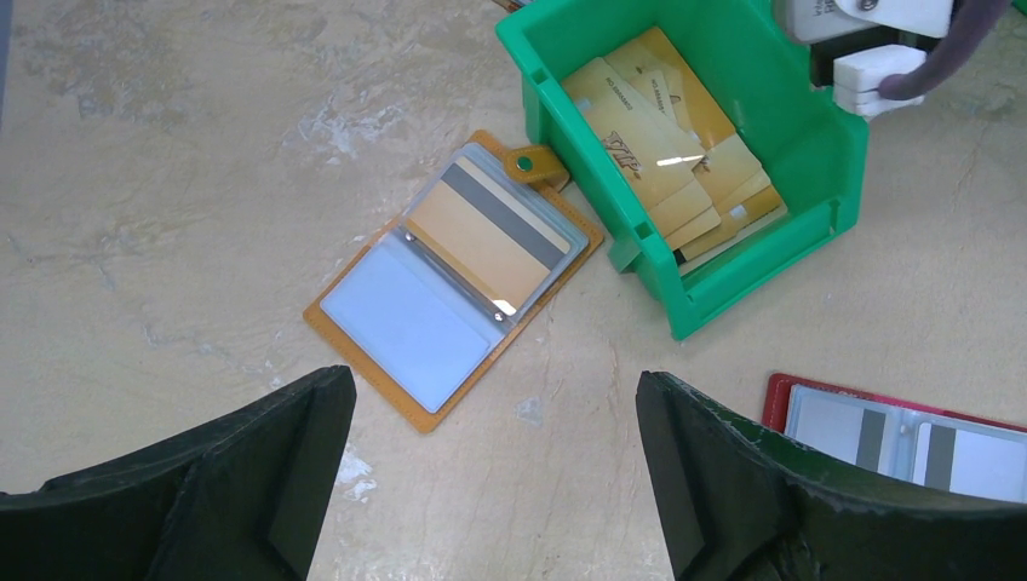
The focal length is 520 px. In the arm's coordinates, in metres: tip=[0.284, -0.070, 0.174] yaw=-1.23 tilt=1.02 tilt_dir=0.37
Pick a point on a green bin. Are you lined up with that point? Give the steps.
Green bin: at (801, 133)
Going straight down, the gripper lands at: (517, 384)
Gap right in the image: about 0.155 m
Gap up in the image: about 0.132 m
Image right, in the arm's axes = (cos(yaw), sin(yaw)) = (cos(-1.23), sin(-1.23)) = (0.334, -0.942)
Image up, in the arm's axes = (-sin(yaw), cos(yaw)) = (0.942, 0.334)
Move = gap right * image right + gap up * image up = 0.155 * (0.334, -0.942) + 0.132 * (0.942, 0.334) = (0.176, -0.102) m
Target = tip + move = (0.284, -0.070) + (0.176, -0.102) = (0.460, -0.172) m
Distance to move = sqrt(0.176^2 + (-0.102)^2) = 0.203 m
Lined up (within 0.02 m)? 0.203 >= 0.02, so no
